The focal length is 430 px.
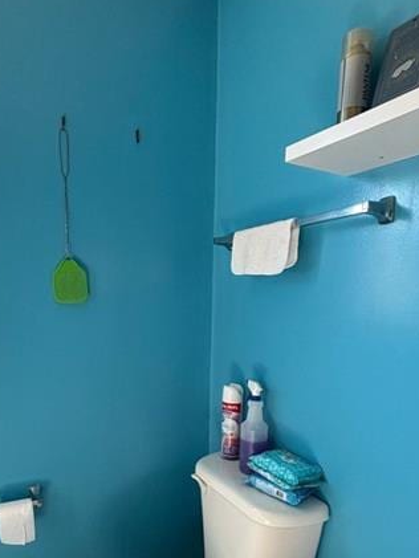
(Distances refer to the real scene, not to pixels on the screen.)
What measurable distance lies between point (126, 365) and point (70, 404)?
0.24m

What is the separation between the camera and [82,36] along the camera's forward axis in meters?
1.49

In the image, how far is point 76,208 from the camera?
1.44 m

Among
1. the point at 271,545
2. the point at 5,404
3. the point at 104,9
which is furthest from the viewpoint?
the point at 104,9

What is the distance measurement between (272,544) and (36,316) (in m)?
1.00

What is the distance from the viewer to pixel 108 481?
4.70ft

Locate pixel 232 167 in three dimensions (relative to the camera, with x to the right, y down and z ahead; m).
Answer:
(0.08, -0.37, 1.63)

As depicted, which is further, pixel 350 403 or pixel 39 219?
pixel 39 219

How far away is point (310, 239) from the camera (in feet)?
4.17

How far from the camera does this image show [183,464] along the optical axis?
5.21 ft

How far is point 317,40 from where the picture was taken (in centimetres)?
132

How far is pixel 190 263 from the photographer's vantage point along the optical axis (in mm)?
1646

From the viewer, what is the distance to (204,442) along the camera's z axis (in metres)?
1.64

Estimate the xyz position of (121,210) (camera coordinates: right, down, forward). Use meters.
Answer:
(-0.30, -0.22, 1.52)

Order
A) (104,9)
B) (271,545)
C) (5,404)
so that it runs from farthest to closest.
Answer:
(104,9) > (5,404) > (271,545)

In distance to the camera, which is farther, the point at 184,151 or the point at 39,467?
the point at 184,151

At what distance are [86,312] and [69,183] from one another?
1.34 ft

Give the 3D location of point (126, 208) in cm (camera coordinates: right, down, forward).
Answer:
(-29, -22, 153)

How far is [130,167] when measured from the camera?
5.08 ft

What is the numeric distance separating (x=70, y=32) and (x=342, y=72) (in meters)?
0.87

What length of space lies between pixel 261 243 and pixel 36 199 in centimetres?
71

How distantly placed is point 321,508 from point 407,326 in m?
0.56

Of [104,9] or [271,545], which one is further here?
[104,9]
